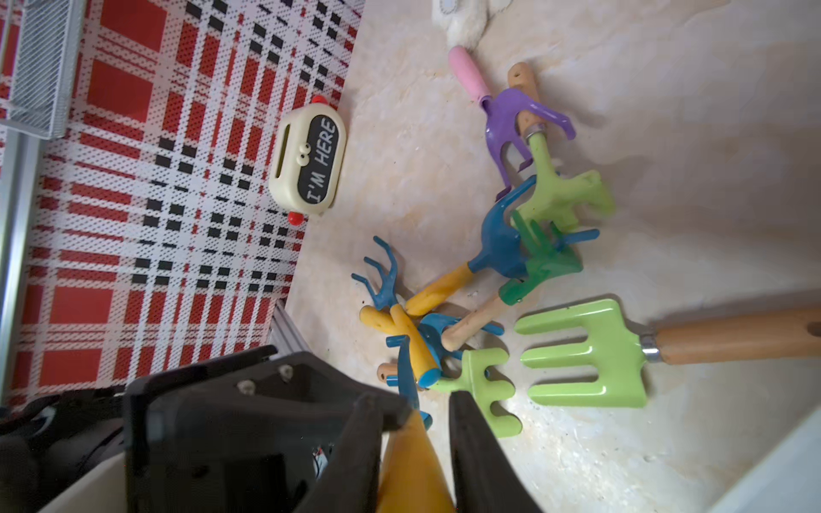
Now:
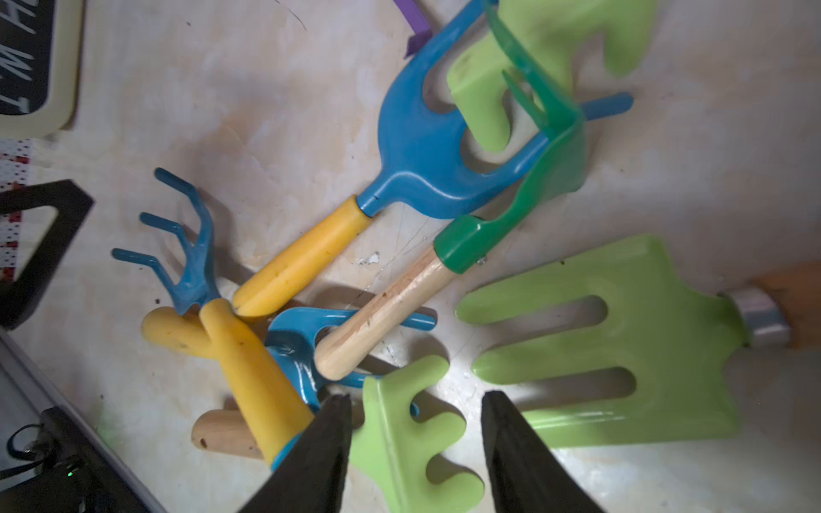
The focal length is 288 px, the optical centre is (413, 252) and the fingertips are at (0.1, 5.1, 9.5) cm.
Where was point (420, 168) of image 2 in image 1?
[499, 252]
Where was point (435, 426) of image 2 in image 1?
[497, 386]
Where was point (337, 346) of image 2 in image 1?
[451, 333]
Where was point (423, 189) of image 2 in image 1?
[499, 262]
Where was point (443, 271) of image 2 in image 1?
[502, 304]
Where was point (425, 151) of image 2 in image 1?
[502, 244]
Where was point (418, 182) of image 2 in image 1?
[497, 258]
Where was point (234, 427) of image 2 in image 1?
[398, 370]
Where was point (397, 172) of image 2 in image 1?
[488, 252]
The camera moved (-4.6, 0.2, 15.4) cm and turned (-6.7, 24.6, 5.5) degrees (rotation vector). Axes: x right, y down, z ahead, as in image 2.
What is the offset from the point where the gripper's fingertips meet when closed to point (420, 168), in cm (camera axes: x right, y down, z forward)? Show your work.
Match in image 1: (499, 252)
Lens distortion: small
Corrected for the turn = (499, 252) rotated by (6.7, -24.6, -5.5) degrees = (371, 216)
Disparity in x = 371 - 420 = -49 px
Pixels from centre = 371 - 413 = -42 px
Depth = (focal length * move right - pixels from centre * move ahead) / disparity = (288 * (-4.6) - (-42) * 15.4) / (-49) = (-1324.8 - (-646.8)) / (-49) = -678 / (-49) = 13.8 cm
Right of the camera: about 0.4 cm
Down from the camera: about -3.7 cm
Offset = (right, down, depth) - fingertips = (0.4, -3.7, 13.8) - (0.1, 5.1, 9.5) = (0.3, -8.8, 4.3) cm
Between the fingers? no
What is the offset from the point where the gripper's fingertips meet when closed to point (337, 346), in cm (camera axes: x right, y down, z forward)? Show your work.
Match in image 1: (451, 333)
Lens distortion: small, but non-square pixels can throw off triangulation
Depth by eye: about 14.1 cm
Right of the camera: about -3.7 cm
Down from the camera: about 4.3 cm
Offset = (right, down, depth) - fingertips = (-3.7, 4.3, 14.1) - (0.1, 5.1, 9.5) = (-3.8, -0.8, 4.6) cm
Between the fingers? no
